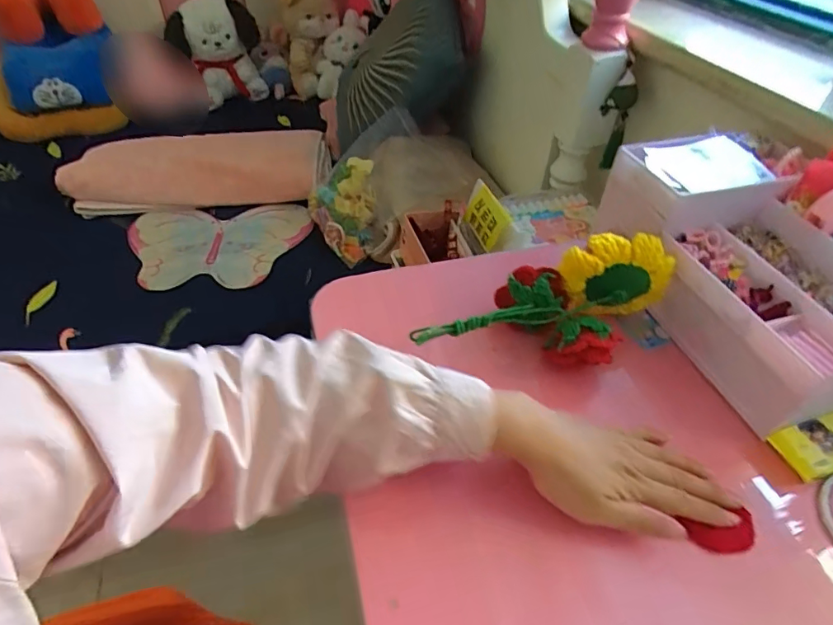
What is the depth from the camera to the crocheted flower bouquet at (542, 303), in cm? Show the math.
Edges: (417, 345), (659, 238)
True size across the line of sight ≈ 24.9 cm
Size in the image = √((659 - 417)² + (345 - 238)²) = 265 px
Focal length ≈ 480 px
Distance = focal length · true size / size in the image = 480 · 24.9 / 265 = 45.1 cm
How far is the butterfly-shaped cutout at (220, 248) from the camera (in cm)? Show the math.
Edges: (127, 241), (312, 230)
True size across the line of sight ≈ 38.6 cm
Size in the image = √((312 - 127)² + (241 - 230)²) = 185 px
Distance = focal length · true size / size in the image = 480 · 38.6 / 185 = 100.2 cm
